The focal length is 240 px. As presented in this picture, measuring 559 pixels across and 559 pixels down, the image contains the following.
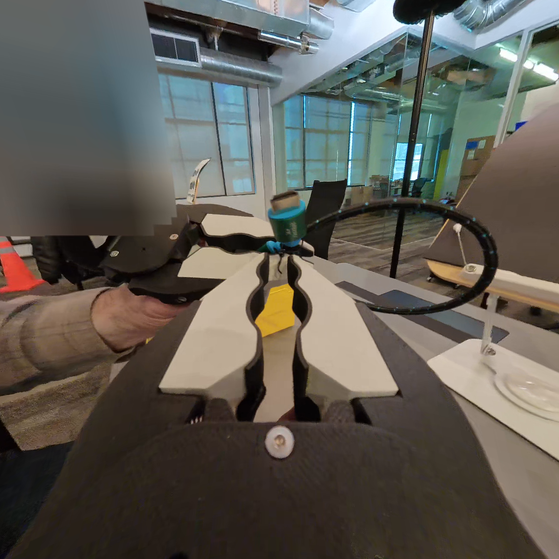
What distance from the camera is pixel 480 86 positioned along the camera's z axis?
4006 millimetres

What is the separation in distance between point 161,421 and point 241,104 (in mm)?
5896

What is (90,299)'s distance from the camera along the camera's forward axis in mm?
228

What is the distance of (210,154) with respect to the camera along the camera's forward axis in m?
4.72

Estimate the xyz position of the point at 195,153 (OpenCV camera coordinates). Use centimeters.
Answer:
(-164.0, -244.1, 457.5)

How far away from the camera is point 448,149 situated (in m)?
5.00

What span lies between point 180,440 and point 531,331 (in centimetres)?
67.5

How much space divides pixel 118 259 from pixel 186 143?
524.6 cm

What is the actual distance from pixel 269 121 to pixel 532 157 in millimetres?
5220

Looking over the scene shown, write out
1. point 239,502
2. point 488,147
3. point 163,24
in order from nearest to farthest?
1. point 239,502
2. point 163,24
3. point 488,147

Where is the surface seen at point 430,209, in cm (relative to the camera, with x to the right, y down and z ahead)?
(8.3, -3.9, 13.1)

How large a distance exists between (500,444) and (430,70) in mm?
4863

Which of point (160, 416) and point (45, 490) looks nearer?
point (160, 416)

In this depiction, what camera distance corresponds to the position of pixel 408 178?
1.69 m

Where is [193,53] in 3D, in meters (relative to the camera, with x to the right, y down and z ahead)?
(-1.243, -3.263, 3.411)

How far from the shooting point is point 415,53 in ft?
8.60

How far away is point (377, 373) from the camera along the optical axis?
0.225ft

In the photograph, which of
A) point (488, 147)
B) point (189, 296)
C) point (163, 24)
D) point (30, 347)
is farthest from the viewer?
point (488, 147)

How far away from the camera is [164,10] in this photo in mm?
2966

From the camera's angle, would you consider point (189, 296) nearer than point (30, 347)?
Yes

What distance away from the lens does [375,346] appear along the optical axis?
0.08 metres

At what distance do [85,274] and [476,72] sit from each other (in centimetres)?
610.5
